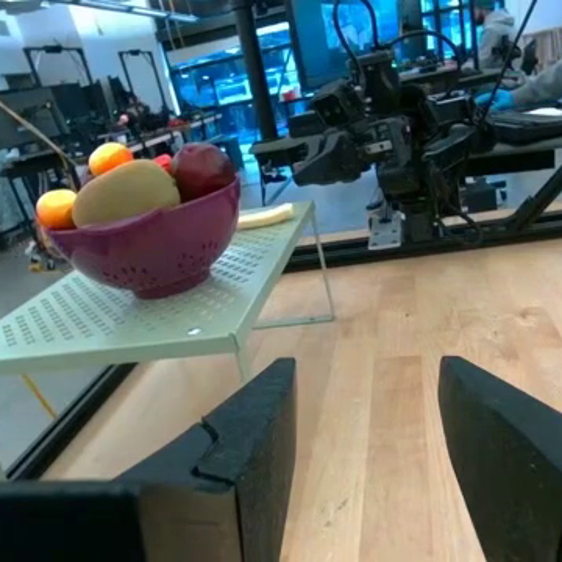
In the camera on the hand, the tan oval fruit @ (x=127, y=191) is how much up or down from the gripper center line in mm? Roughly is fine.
2 millimetres up
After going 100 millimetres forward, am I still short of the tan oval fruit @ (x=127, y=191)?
Yes
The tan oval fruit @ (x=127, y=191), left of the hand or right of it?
Left
